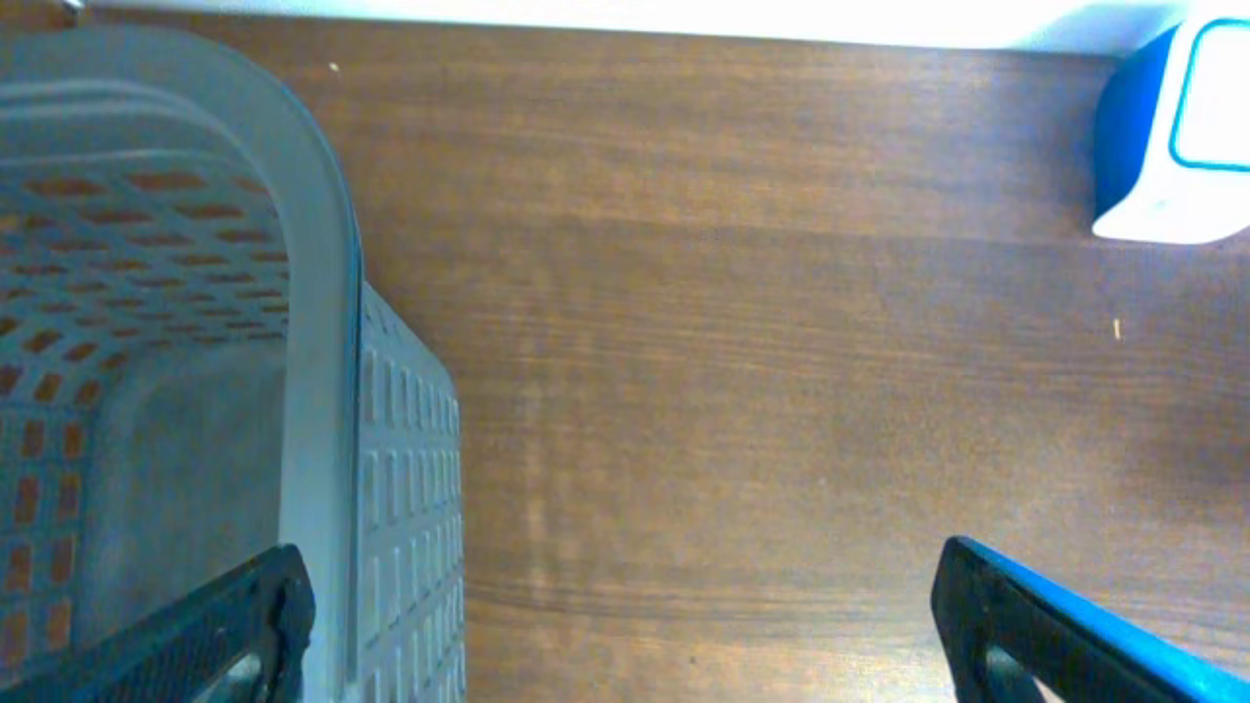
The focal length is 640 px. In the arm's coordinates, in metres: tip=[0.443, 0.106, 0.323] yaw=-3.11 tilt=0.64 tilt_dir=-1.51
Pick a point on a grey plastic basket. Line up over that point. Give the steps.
Grey plastic basket: pixel (231, 411)
Spot straight below the gripper: (637, 497)
Gap right in the picture ≈ -0.276 m
Gap up in the picture ≈ 0.055 m
Picture right, in the arm's axes = (cos(yaw), sin(yaw)) = (cos(-3.11), sin(-3.11)) = (-1.000, -0.032)
Picture up, in the arm's axes = (-sin(yaw), cos(yaw)) = (0.032, -1.000)
Move = gap right × picture right + gap up × picture up = -0.276 × (-1.000, -0.032) + 0.055 × (0.032, -1.000) = (0.278, -0.046) m
New position = tip + move = (0.443, 0.106) + (0.278, -0.046) = (0.721, 0.060) m
Length of the move = √(0.278² + (-0.046)²) = 0.282 m
Lined up before the move (within 0.02 m)? 0.282 ≥ 0.02, so no
